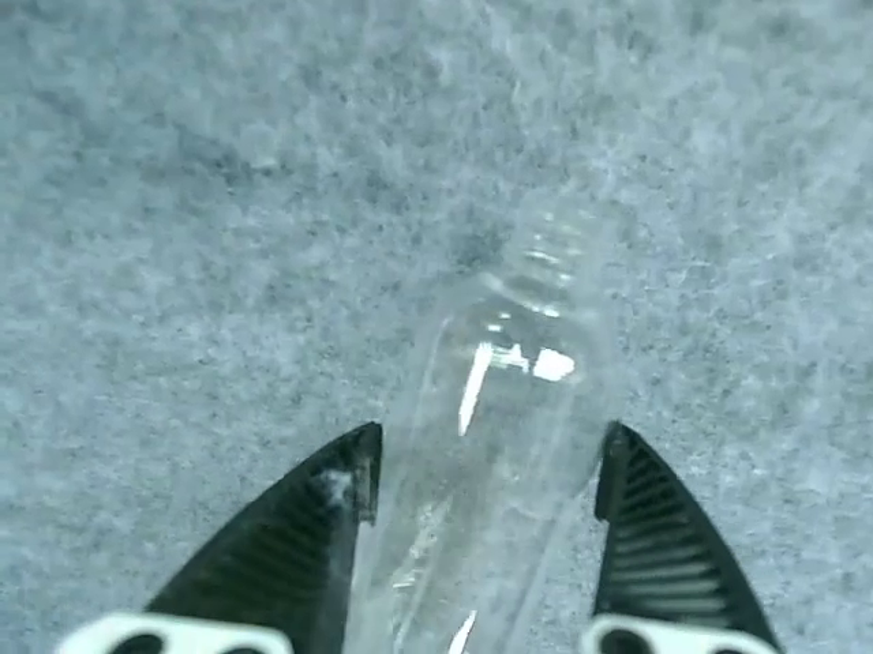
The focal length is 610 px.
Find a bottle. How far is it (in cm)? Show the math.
Pixel: (495, 429)
Edge pixels: (396, 404), (585, 483)
Span in pixels = sqrt((585 - 396)^2 + (483 - 404)^2) = 205 px
Real span: about 4.8 cm
Depth = focal length * real span / span in pixels = 610 * 4.8 / 205 = 14.3 cm
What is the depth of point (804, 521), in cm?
15.5
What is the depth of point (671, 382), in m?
0.140
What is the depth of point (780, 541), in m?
0.158
